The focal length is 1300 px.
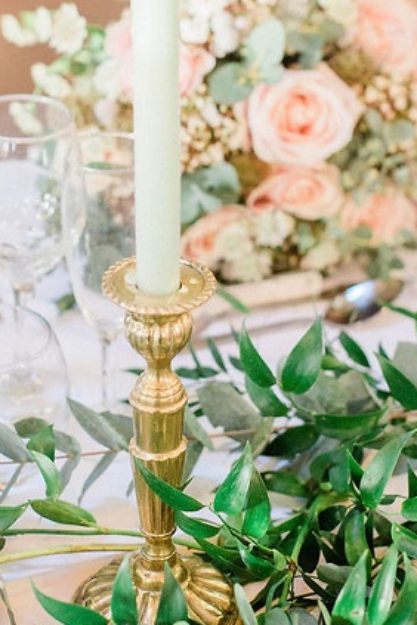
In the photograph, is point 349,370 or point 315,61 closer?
point 349,370

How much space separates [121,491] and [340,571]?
25cm

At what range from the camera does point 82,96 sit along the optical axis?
119 centimetres

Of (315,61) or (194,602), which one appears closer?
(194,602)

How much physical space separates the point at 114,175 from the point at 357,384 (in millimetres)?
261

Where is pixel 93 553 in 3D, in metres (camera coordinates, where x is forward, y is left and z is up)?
(0.89, 0.08, -0.16)

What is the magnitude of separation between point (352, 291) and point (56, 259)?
279mm

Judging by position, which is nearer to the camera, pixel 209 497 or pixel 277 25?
pixel 209 497

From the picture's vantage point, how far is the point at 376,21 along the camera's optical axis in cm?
118

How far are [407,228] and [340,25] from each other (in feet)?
0.67

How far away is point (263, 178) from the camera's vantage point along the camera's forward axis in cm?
118

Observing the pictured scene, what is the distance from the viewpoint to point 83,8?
3.33m

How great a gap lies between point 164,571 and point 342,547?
0.41 feet

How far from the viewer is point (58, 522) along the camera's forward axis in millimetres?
783

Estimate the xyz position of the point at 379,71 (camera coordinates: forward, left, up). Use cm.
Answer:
(117, -16, 22)

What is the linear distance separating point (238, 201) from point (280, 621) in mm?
532

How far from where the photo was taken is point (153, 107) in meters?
0.64

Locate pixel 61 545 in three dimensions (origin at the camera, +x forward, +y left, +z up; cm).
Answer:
(89, 10, -16)

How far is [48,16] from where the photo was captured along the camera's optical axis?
45.5 inches

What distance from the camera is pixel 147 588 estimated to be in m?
0.76

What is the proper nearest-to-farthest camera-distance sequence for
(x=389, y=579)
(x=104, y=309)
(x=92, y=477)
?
(x=389, y=579) < (x=92, y=477) < (x=104, y=309)

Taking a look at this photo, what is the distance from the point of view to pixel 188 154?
3.71 ft

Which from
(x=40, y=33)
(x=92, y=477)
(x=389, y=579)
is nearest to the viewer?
(x=389, y=579)
